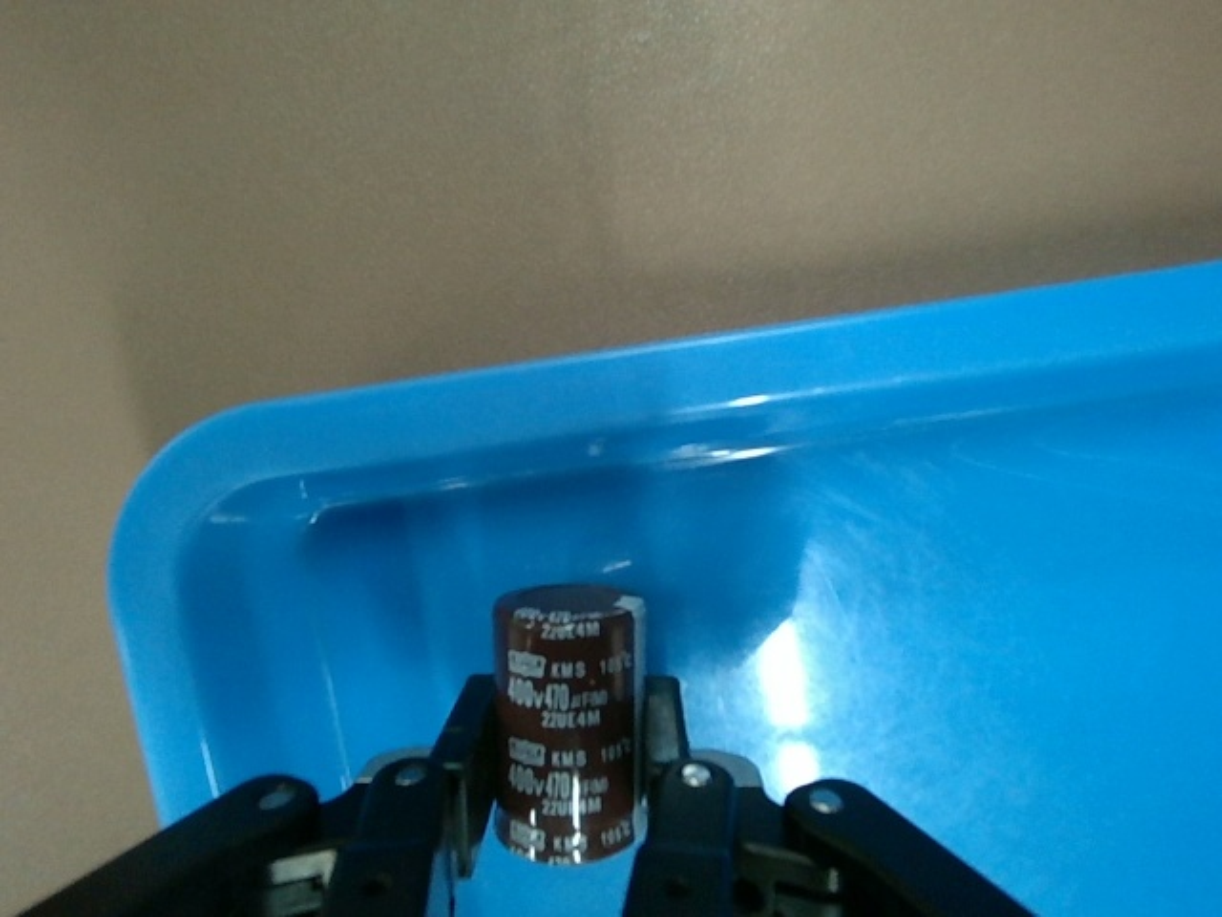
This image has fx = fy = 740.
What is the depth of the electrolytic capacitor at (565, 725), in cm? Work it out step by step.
Actual span ≈ 2.6 cm
Opposite edges: (501, 725), (642, 725)
Apparent span = 642 - 501 = 141 px
Depth = focal length * actual span / apparent span = 740 * 2.6 / 141 = 13.6 cm
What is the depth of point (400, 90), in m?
0.152
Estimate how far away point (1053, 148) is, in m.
0.149
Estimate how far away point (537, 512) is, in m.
0.159
